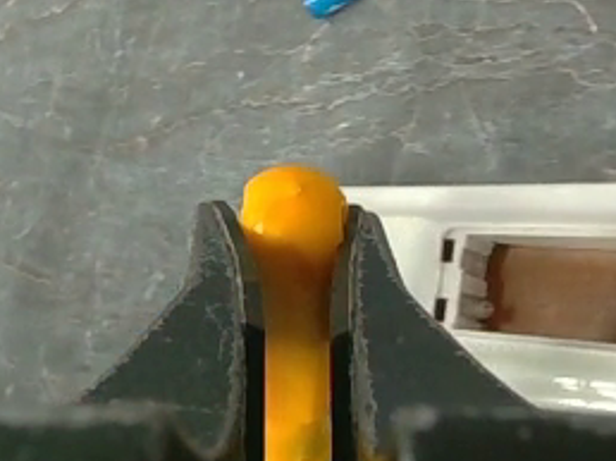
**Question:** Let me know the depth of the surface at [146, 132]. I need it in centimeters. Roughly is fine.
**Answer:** 33 centimeters or so.

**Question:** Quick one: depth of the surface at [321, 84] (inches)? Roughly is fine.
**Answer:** I'd estimate 11 inches.

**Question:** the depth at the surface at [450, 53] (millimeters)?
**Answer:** Maybe 252 millimeters.

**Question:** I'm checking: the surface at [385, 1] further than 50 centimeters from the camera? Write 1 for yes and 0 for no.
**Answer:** 0

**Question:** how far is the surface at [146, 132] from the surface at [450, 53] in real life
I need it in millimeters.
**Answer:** Straight line: 122 millimeters.

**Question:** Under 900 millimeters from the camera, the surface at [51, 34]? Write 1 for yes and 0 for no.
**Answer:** 1

